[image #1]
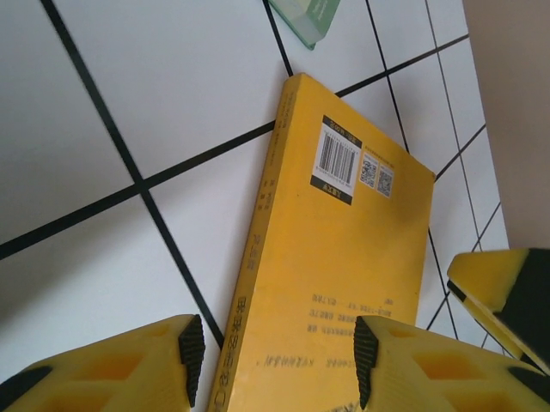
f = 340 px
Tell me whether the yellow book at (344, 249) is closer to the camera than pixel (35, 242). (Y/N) N
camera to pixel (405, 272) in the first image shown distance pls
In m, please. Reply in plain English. Measured from the camera, pixel (405, 272) in the first image shown is 0.223 m away.
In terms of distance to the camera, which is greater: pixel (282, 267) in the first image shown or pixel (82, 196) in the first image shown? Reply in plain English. Between pixel (282, 267) in the first image shown and pixel (82, 196) in the first image shown, the greater distance from the camera belongs to pixel (282, 267) in the first image shown.
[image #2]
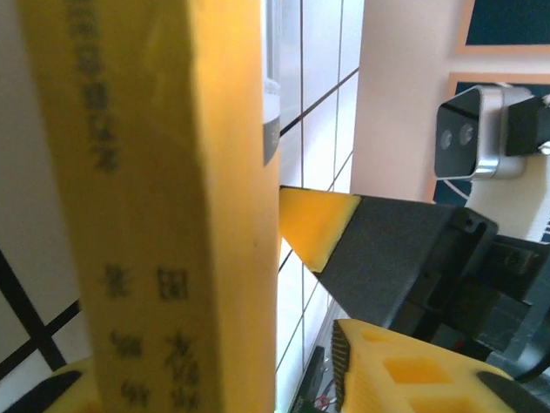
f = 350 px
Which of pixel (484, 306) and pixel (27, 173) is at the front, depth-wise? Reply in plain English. Out of pixel (484, 306) and pixel (27, 173), closest to the camera is pixel (27, 173).
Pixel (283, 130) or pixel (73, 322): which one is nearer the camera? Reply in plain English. Of the two, pixel (283, 130) and pixel (73, 322), the one nearest the camera is pixel (73, 322).
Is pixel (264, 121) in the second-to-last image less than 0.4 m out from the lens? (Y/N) Y
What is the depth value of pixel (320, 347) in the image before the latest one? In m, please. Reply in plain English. The distance from the camera to pixel (320, 347) in the image before the latest one comes out to 0.168 m.
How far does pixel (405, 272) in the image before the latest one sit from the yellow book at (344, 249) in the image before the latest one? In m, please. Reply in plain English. As the crow flies, the yellow book at (344, 249) in the image before the latest one to pixel (405, 272) in the image before the latest one is 0.066 m.
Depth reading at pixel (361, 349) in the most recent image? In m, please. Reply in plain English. Pixel (361, 349) in the most recent image appears at a camera distance of 0.072 m.
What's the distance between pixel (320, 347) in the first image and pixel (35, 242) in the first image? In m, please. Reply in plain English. The distance from pixel (320, 347) in the first image to pixel (35, 242) in the first image is 0.129 m.
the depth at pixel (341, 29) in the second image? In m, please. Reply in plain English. Pixel (341, 29) in the second image appears at a camera distance of 0.298 m.
